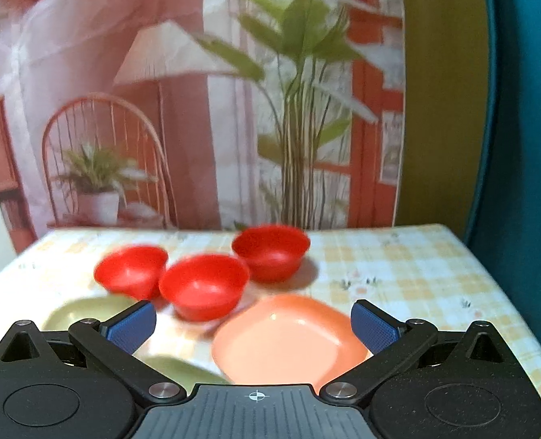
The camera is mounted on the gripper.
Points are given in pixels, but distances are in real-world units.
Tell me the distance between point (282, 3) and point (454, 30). ~38.2 centimetres
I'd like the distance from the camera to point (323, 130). ~57.9 centimetres
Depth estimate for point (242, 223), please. ~69.7 centimetres
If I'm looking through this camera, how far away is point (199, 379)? ~26.0 centimetres
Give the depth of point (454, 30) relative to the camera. ~47.5 centimetres
